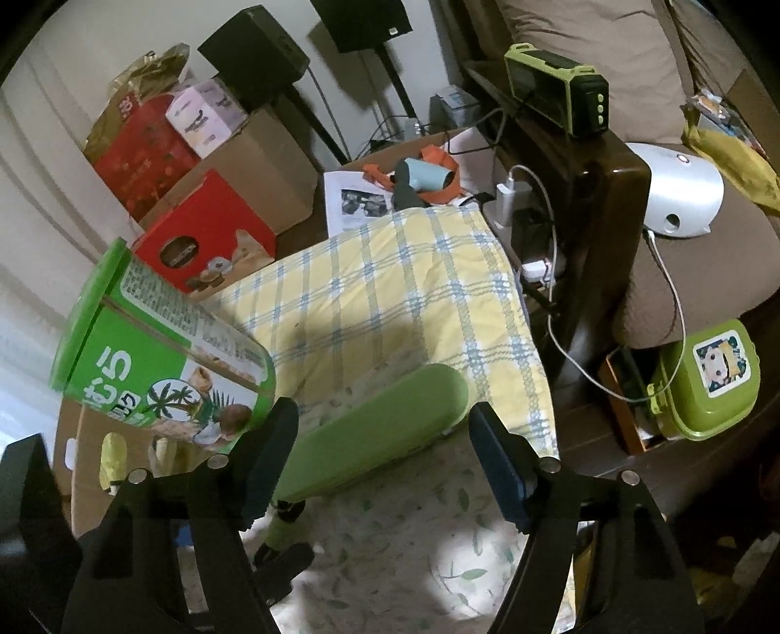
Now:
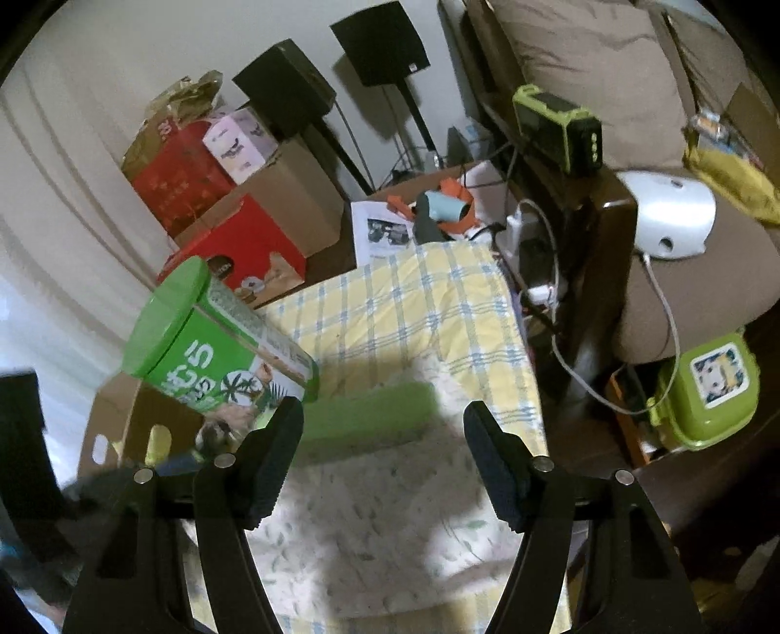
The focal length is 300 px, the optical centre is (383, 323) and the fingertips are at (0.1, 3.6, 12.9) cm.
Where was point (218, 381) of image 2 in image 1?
[143, 394]
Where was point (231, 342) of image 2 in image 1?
[154, 345]
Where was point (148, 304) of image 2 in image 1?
[76, 301]
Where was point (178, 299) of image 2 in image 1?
[88, 293]
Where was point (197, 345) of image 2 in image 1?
[110, 352]
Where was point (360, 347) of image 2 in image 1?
[323, 339]
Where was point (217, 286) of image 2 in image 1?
[136, 274]
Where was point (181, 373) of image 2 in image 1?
[98, 388]
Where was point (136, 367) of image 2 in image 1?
[53, 383]
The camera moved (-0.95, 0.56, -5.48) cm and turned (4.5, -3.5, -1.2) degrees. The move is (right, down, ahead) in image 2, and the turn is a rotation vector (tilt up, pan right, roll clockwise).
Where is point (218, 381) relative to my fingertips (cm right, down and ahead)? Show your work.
Same point in image 1: (143, 394)
Lens distortion: too large to triangulate
Depth: about 17.6 cm
Right of the camera: about -11.0 cm
Down from the camera: about 3.9 cm
From the fingertips = (right, down, depth) - fingertips = (-11.0, 3.9, 17.6) - (0.1, 3.6, 12.9) = (-11.1, 0.3, 4.7) cm
If I closed now, would that point be between the fingertips? no
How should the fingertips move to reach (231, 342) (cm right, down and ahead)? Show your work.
Same point in image 1: (154, 345)
Lens distortion: too large to triangulate
Depth: about 18.1 cm
Right of the camera: about -10.1 cm
Down from the camera: about 1.3 cm
From the fingertips = (right, down, depth) - fingertips = (-10.1, 1.3, 18.1) - (0.1, 3.6, 12.9) = (-10.2, -2.3, 5.2) cm
If I closed now, would that point be between the fingertips? no
